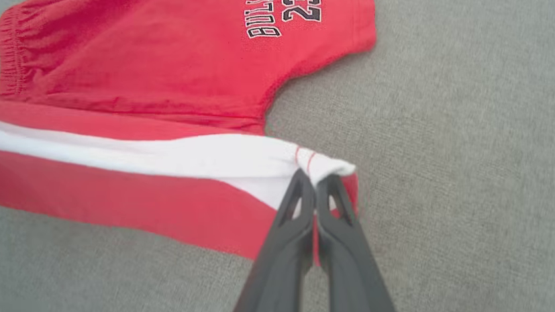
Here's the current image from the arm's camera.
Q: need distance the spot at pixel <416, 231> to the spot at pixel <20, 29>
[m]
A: 0.35
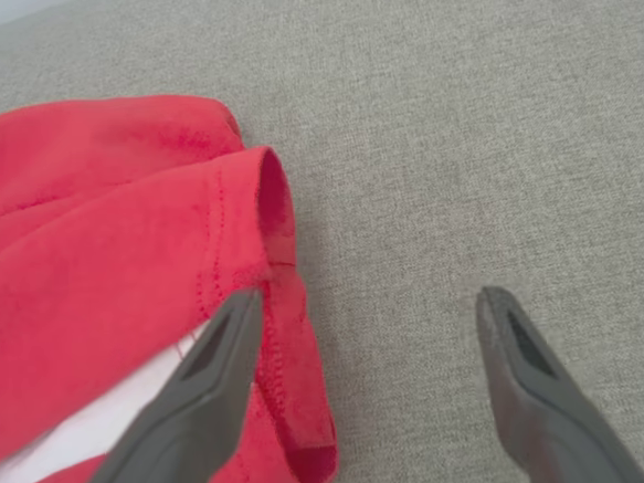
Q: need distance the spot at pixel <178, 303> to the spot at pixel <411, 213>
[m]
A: 0.09
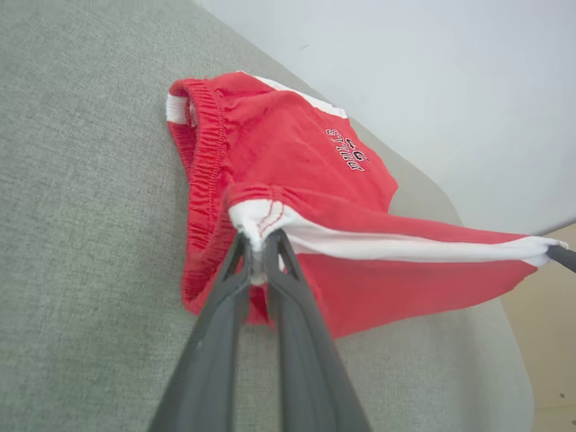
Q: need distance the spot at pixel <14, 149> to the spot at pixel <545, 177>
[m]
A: 1.25
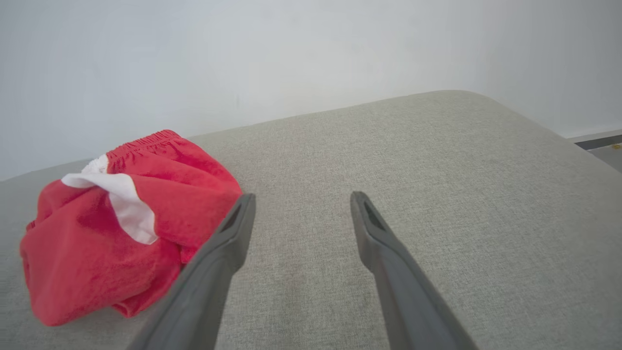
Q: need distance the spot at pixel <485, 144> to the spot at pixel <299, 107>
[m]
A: 0.41
